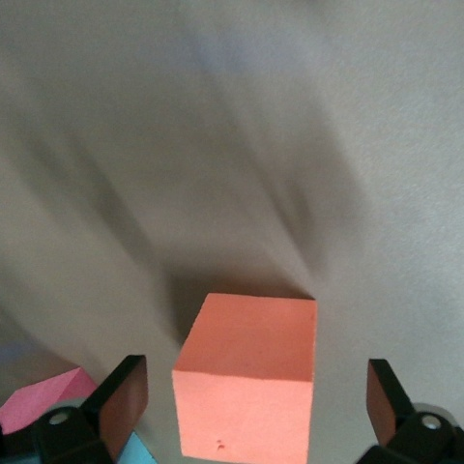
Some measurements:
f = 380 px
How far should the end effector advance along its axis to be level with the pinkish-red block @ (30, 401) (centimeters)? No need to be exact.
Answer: roughly 7 cm
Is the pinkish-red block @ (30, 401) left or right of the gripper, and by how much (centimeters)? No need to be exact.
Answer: 15 cm left
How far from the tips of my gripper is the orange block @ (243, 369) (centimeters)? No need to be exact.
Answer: roughly 1 cm
